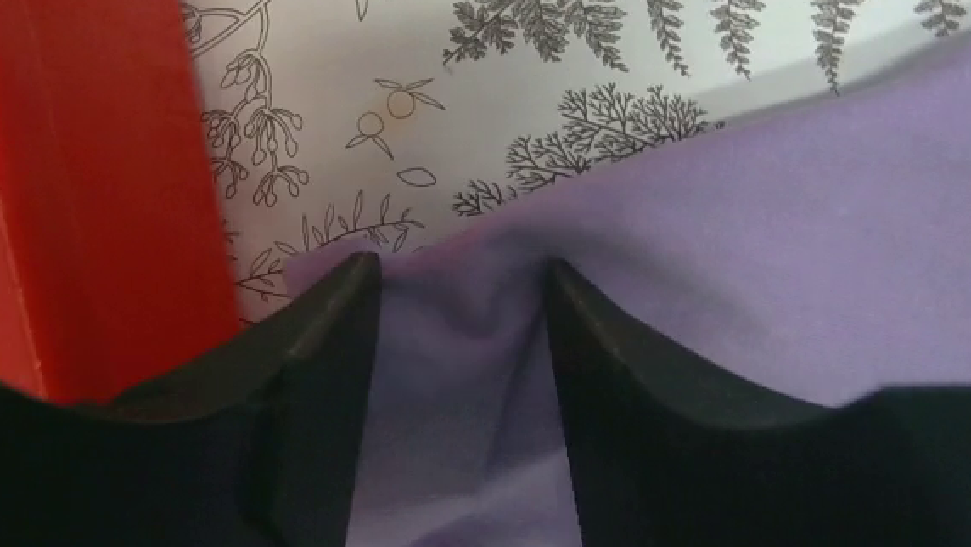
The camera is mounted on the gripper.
**In this image, how far are the gripper's fingertips from the lavender cloth seen at (825, 248) in centimeters?**
7.8 cm

